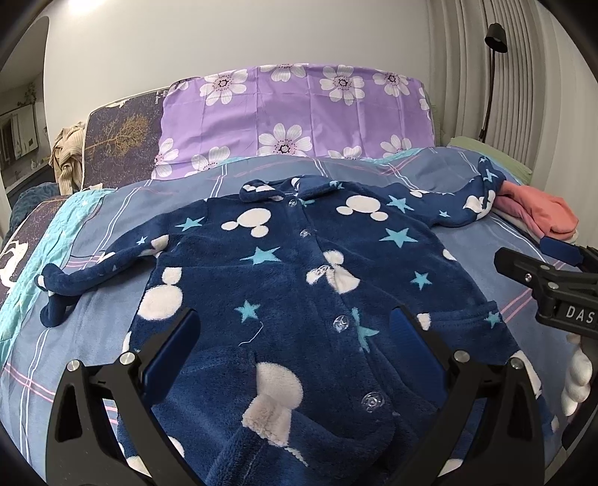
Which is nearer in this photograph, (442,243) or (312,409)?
(312,409)

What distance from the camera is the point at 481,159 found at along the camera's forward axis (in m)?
0.398

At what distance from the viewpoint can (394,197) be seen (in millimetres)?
410

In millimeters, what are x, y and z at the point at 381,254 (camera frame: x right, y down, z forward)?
(115, 14, 295)

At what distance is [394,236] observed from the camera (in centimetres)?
32.5

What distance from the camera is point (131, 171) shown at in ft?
2.755

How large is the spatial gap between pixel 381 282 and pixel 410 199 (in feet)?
0.794

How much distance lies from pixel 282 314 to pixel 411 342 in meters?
0.151

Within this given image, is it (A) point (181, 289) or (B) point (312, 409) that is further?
(A) point (181, 289)

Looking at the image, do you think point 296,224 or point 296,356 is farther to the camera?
point 296,224

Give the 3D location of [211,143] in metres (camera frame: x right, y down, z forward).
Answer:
(-0.373, -0.440, 0.899)

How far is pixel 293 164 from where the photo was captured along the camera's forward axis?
0.676m

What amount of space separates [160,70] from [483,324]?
1.501m

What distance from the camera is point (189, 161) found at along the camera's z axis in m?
0.878

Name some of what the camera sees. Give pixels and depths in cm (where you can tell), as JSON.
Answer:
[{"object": "black lamp", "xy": [493, 56]}, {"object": "navy fleece baby sleepsuit", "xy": [292, 269], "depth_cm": 27.0}, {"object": "purple flowered pillow", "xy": [292, 116], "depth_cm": 93.8}]

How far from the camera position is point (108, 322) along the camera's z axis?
217 millimetres

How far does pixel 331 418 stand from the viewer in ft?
0.415

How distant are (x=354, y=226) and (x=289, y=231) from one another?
10.4 centimetres
